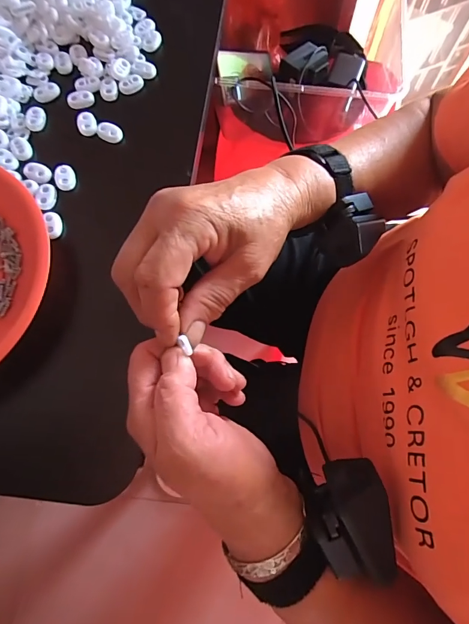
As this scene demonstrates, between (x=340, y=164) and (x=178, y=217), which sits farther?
(x=340, y=164)

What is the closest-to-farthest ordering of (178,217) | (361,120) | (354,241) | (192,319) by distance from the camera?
(178,217), (192,319), (354,241), (361,120)

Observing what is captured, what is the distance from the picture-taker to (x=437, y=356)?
7.46 inches

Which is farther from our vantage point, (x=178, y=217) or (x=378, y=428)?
(x=378, y=428)

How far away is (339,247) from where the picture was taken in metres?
0.25

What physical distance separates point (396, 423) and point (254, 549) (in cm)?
10.3

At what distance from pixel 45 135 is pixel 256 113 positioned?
392 mm

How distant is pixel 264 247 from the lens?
0.713 feet

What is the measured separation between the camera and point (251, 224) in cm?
20.9

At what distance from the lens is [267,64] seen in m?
0.66

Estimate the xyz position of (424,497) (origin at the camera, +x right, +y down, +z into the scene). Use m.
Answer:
(0.095, 0.092, 0.184)

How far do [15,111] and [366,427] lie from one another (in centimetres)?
38.4

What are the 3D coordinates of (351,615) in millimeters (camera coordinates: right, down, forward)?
(65, 168, 207)

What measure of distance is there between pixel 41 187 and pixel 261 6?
59.6 cm

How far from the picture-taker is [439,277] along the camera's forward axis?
0.674 ft

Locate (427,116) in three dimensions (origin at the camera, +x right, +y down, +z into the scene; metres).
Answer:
(0.158, -0.160, 0.296)

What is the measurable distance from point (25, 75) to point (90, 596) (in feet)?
3.71

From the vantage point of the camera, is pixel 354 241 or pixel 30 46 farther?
pixel 30 46

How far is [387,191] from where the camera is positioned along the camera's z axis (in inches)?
11.76

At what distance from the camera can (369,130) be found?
301 mm

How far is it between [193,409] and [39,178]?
0.24 metres

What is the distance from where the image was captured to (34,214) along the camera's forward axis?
292 mm

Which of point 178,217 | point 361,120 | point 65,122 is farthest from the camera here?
point 361,120
